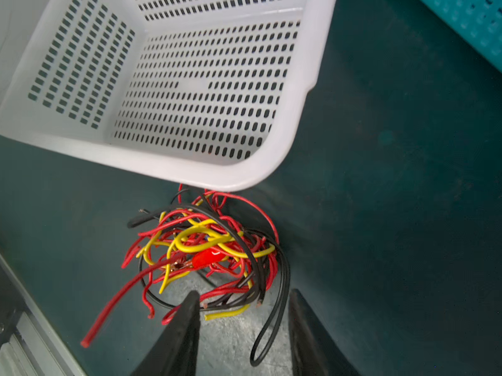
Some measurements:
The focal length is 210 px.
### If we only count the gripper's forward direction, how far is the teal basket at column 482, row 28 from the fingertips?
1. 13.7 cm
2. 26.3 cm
1.

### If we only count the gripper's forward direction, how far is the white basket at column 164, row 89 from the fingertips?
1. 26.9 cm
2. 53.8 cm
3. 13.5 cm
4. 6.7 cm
1.

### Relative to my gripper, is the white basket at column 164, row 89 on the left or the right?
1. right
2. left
2.

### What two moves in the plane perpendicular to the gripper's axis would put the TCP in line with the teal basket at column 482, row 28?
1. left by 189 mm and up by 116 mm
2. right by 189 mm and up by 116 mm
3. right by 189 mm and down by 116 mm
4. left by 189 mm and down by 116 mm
2.

